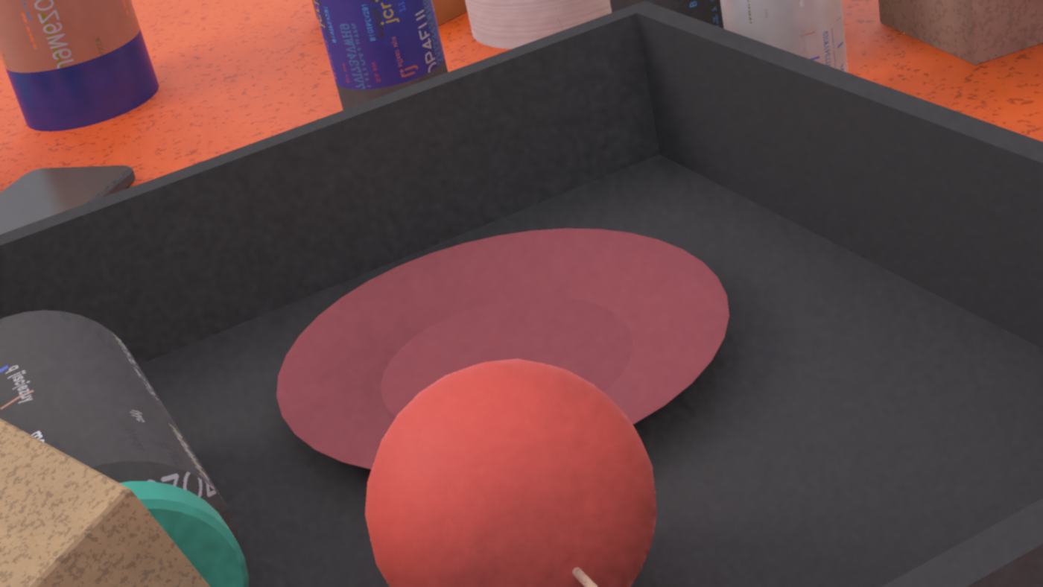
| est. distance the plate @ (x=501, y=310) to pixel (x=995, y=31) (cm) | 31.2 |
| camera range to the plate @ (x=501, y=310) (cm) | 60.6 |
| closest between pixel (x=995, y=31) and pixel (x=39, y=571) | pixel (x=39, y=571) |
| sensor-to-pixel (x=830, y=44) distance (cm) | 68.9 |
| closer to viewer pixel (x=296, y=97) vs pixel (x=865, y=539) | pixel (x=865, y=539) |
